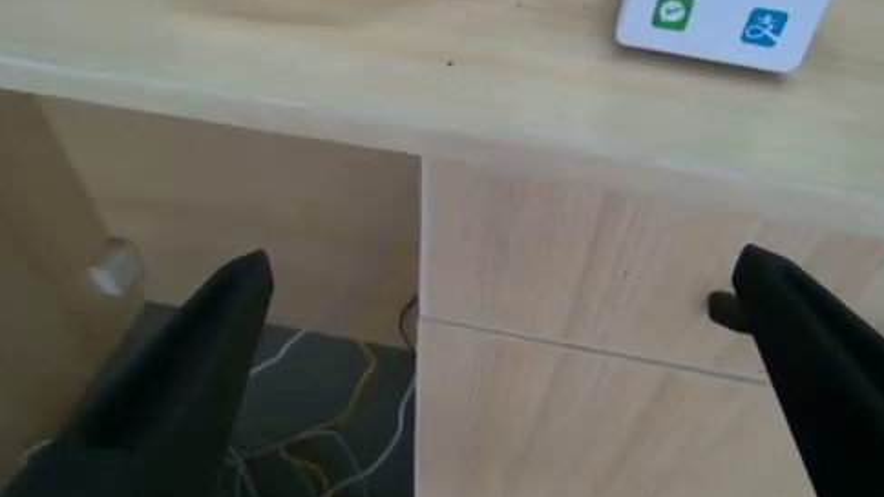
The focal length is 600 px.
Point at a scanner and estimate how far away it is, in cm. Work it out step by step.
Position in the image: (729, 8)
Opposite edges: (618, 19), (820, 19)
Apparent span = 820 - 618 = 202 px
Actual span ≈ 9.8 cm
Distance from the camera = focal length × actual span / apparent span = 600 × 9.8 / 202 = 29.1 cm
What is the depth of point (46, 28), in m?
0.308
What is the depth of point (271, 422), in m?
1.192
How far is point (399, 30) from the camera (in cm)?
32.4
